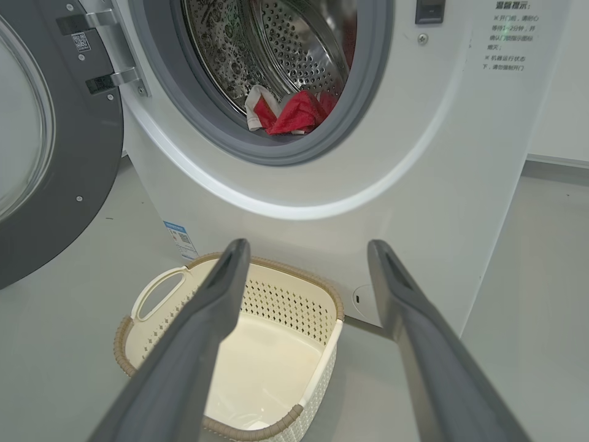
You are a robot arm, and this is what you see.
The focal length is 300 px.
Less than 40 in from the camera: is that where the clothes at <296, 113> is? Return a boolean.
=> true
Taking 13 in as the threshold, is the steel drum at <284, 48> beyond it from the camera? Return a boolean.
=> true
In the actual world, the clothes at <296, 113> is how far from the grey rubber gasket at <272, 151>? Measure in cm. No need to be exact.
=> ~7 cm
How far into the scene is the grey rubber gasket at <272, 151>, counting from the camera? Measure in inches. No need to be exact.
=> ~16 in
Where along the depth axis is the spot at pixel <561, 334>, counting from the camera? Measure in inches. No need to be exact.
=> ~19 in
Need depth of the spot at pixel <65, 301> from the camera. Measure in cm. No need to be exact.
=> ~68 cm
